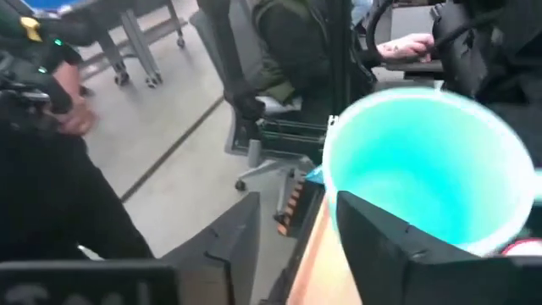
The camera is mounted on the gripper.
Which is further into the scene, point 227,124 or point 445,185?
=> point 227,124
What is the distance between the camera and point 180,53?
=> 393.3 centimetres
What is the distance between the camera and point 328,249?
=> 49.9 centimetres
Which is the far one, point 417,184 or point 424,25?
=> point 424,25
Give the 3D distance separating point 227,124 and point 180,53.
=> 216.1 centimetres
If you measured straight from point 417,184 to point 424,25 with a ruler, what would you get?
=> 111.0 centimetres
